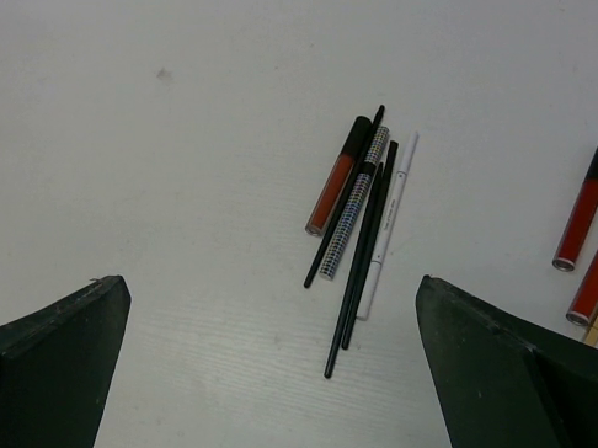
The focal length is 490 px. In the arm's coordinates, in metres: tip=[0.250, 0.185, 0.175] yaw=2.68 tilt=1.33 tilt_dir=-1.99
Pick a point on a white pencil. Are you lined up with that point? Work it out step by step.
White pencil: pixel (394, 200)
Going straight down, the gripper lands at: (325, 379)
Offset right in the picture ≈ 0.056 m
Offset up in the picture ≈ 0.121 m
Picture right, in the arm's axes = (cos(yaw), sin(yaw)) = (cos(2.68), sin(2.68)) = (-0.895, 0.445)
Picture up, in the arm's axes = (-sin(yaw), cos(yaw)) = (-0.445, -0.895)
Move = offset right · picture right + offset up · picture up = 0.056 · (-0.895, 0.445) + 0.121 · (-0.445, -0.895) = (-0.104, -0.083) m
Goal = tip + move = (0.250, 0.185) + (-0.104, -0.083) = (0.146, 0.102) m
Distance to move = √((-0.104)² + (-0.083)²) = 0.133 m
Lined up (within 0.02 m)? 0.133 ≥ 0.02, so no
